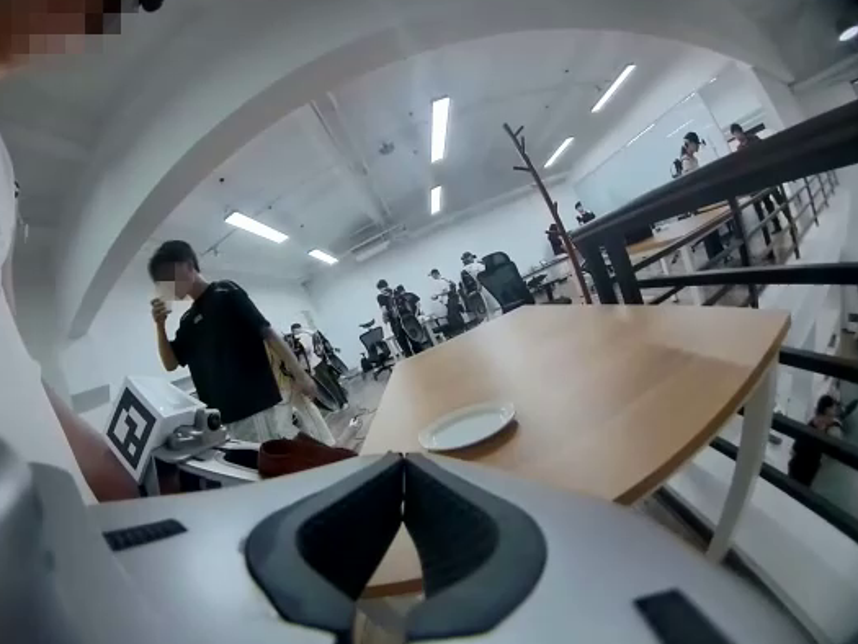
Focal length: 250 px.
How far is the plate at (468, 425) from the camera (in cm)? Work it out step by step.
Real size ≈ 16.2 cm
Opposite edges: (420, 447), (514, 409)
Apparent size = √((514 - 420)² + (447 - 409)²) = 101 px
Distance from the camera = focal length × real size / apparent size = 250 × 16.2 / 101 = 40.1 cm
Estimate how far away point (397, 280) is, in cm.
512.8
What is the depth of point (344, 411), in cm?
365.4
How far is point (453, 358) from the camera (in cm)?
87.6
